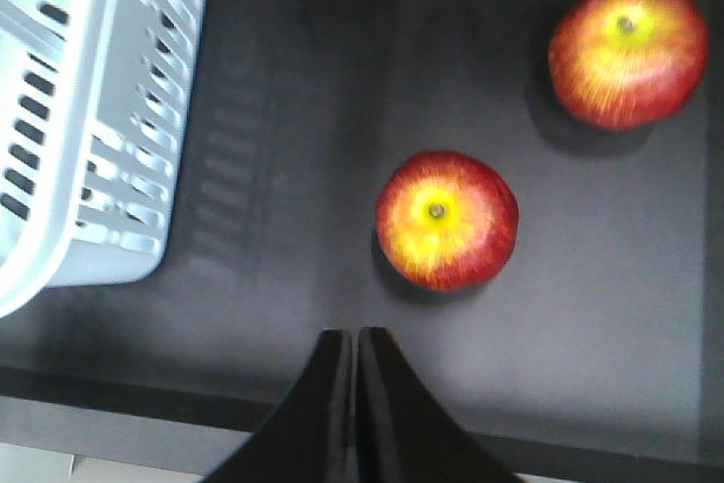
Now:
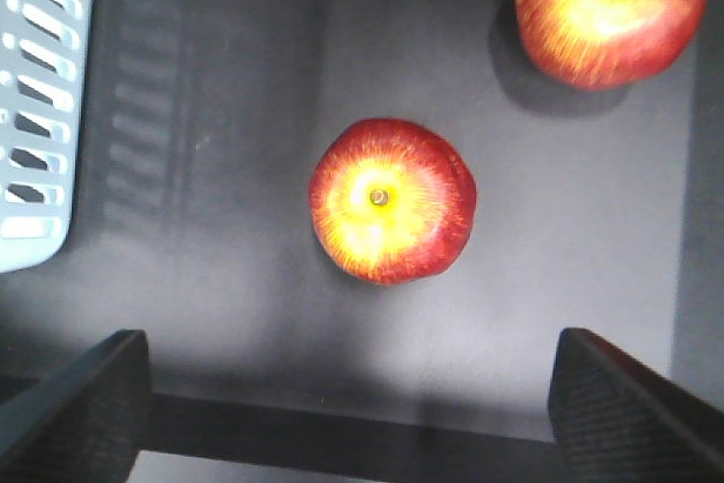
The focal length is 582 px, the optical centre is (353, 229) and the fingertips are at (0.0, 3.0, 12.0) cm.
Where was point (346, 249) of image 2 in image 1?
[407, 255]
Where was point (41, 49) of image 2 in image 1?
[159, 100]
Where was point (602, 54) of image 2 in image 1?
[622, 97]
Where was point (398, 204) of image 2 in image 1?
[452, 216]
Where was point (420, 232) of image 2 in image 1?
[471, 239]
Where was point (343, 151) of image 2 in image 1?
[406, 173]
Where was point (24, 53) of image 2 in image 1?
[147, 102]
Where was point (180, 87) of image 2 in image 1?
[262, 135]
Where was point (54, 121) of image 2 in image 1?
[162, 158]
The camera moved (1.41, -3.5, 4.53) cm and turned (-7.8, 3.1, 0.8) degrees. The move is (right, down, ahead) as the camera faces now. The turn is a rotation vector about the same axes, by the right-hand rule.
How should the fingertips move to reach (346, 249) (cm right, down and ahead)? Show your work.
Match in image 1: (407, 255)
Lens distortion: small
Without the rotation = (407, 255) rotated by (7.8, -3.1, -0.8) degrees = (375, 175)
Shift in y = 175 - 249 = -74 px
Pixels from centre = 175 - 229 = -54 px
Depth = (focal length * move down - pixels from centre * move ahead) / shift = (582 * (-3.5) - (-54) * 4.53) / (-74) = (-2037 - (-244.62)) / (-74) = -1792.38 / (-74) = 24.2 cm
Right of the camera = (x - centre x) * depth / focal length = (346 - 353) * 24.2 / 582 = -0.3 cm
Down from the camera = (y - centre y) * depth / focal length = (249 - 229) * 24.2 / 582 = 0.8 cm
Offset = (right, down, depth) - fingertips = (-0.3, 0.8, 24.2) - (0.0, 3.0, 12.0) = (-0.3, -2.2, 12.2) cm
Between the fingers? no
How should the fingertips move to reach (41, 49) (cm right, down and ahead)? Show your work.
Match in image 1: (159, 100)
Lens distortion: small
Without the rotation = (159, 100) rotated by (7.8, -3.1, -0.8) degrees = (112, 13)
Shift in x = 112 - 41 = 71 px
Pixels from centre = 112 - 353 = -241 px
Depth = (focal length * move right - pixels from centre * move ahead) / shift = (582 * 1.41 - (-241) * 4.53) / 71 = (820.62 - (-1091.73)) / 71 = 1912.35 / 71 = 26.9 cm
Right of the camera ~ -14.3 cm
Down from the camera ~ -8.2 cm
Offset = (right, down, depth) - fingertips = (-14.3, -8.2, 26.9) - (0.0, 3.0, 12.0) = (-14.3, -11.2, 14.9) cm
Between the fingers? no
